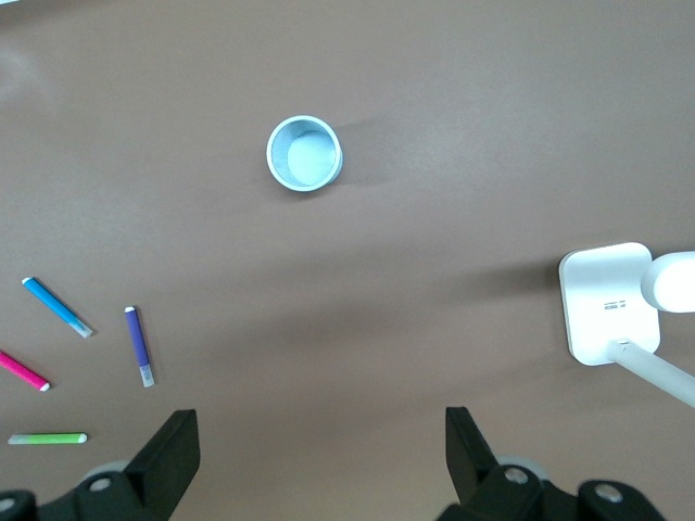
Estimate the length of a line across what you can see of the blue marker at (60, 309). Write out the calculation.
True size ~ 13.2 cm
Opposite edges: (26, 279), (90, 336)
Size in pixels = sqrt((90 - 26)**2 + (336 - 279)**2) = 86 px
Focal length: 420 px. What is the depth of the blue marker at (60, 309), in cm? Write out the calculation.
Depth = focal length * true size / size in pixels = 420 * 13.2 / 86 = 64.5 cm
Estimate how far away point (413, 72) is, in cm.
57.4
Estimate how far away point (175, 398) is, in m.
0.68
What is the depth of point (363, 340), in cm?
63.9
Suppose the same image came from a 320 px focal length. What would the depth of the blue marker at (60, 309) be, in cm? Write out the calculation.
Depth = focal length * true size / size in pixels = 320 * 13.2 / 86 = 49.1 cm
